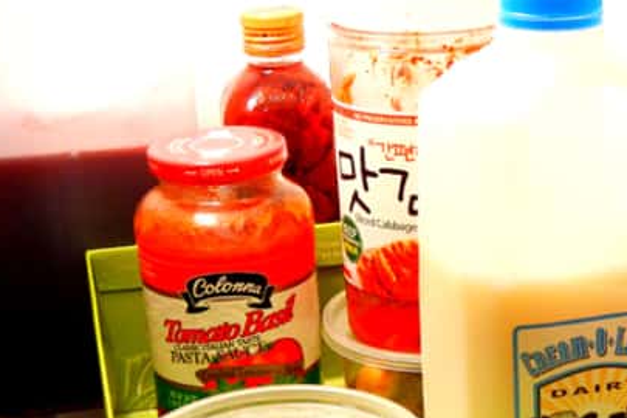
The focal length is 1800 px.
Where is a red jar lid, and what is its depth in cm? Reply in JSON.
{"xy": [219, 157], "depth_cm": 82.3}
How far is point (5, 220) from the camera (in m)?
1.002
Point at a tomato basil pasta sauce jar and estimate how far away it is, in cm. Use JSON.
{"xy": [228, 267], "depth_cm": 82.0}
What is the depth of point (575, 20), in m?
0.733
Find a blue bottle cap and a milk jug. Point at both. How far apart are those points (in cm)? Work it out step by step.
Blue bottle cap: at (551, 2), depth ≈ 72.7 cm
Milk jug: at (548, 254), depth ≈ 75.5 cm
Difference across the image ≈ 10.0 cm
Depth difference = 75.5 - 72.7 = 2.8 cm
Total distance = √(difference across the image² + depth difference²) = √(10.0² + 2.8²) = 10.4 cm
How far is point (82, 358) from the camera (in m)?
1.045
